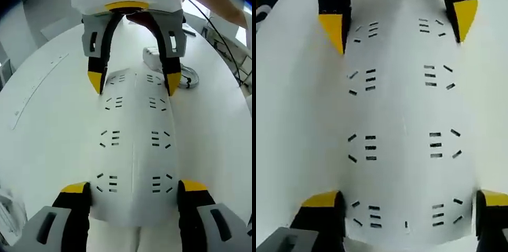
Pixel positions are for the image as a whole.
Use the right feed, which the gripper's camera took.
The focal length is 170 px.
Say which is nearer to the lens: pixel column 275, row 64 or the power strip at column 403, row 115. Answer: the power strip at column 403, row 115
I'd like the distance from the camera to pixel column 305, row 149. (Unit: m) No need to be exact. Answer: 0.15 m
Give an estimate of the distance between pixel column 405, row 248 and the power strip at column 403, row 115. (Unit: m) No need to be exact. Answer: 0.09 m
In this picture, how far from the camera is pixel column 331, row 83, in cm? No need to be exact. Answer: 15 cm
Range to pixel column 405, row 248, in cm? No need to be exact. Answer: 9 cm
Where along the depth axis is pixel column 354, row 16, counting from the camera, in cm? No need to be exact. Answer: 13 cm
